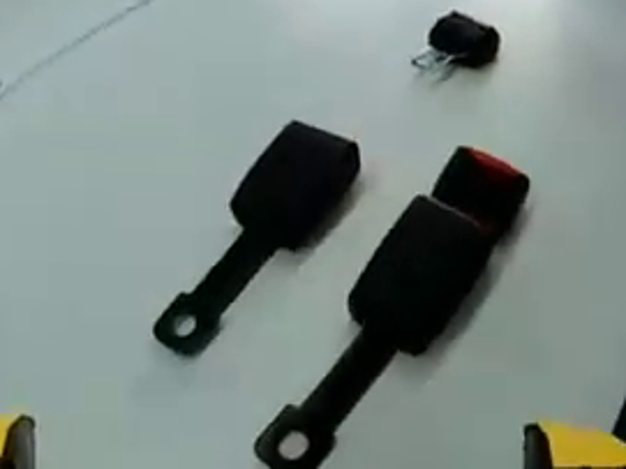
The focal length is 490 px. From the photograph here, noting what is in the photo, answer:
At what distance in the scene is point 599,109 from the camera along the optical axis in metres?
0.33

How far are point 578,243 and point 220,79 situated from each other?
0.29m

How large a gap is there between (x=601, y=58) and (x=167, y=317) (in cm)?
40.7

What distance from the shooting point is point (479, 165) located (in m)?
0.27

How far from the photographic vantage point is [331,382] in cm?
22.5

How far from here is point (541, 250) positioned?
262 mm

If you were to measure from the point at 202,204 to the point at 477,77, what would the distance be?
0.23 metres

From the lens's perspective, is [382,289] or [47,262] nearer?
[382,289]

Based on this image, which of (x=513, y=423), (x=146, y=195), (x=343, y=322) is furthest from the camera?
(x=146, y=195)

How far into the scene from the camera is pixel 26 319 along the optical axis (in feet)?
0.84

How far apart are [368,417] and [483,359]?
6.4 centimetres

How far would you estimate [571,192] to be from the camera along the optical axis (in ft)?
0.93

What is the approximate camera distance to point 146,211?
30.2 cm

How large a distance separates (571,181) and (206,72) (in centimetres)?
29.4

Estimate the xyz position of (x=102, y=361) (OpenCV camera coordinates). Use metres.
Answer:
(-0.112, 0.071, 0.242)

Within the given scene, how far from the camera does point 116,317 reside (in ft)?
0.84

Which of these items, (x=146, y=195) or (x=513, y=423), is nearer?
(x=513, y=423)

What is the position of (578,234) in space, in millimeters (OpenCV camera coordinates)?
(160, 3, 265)

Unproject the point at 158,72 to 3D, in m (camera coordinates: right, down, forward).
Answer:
(-0.134, -0.140, 0.394)

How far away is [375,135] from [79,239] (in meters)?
0.21

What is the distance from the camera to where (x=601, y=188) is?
0.28 m

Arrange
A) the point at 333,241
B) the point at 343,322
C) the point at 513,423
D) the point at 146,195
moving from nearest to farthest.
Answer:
the point at 513,423 < the point at 343,322 < the point at 333,241 < the point at 146,195

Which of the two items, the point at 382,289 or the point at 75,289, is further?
the point at 75,289
